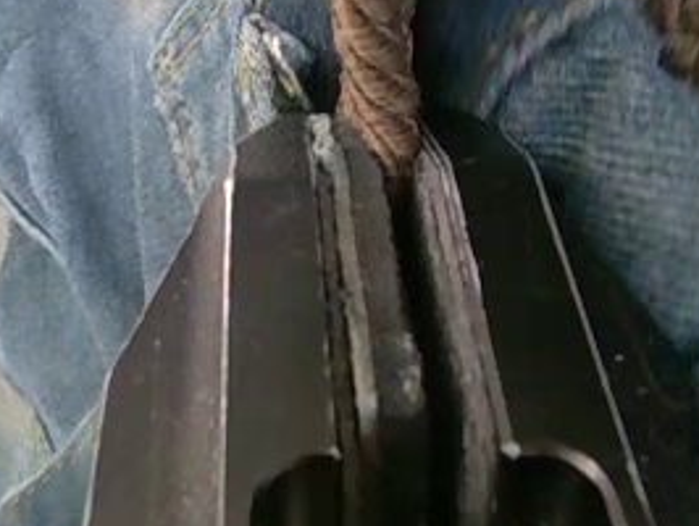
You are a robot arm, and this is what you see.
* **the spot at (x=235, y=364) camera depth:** 0.062 meters
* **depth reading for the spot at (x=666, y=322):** 0.074 meters
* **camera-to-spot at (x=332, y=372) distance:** 0.063 meters
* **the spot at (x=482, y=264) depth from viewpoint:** 0.068 meters
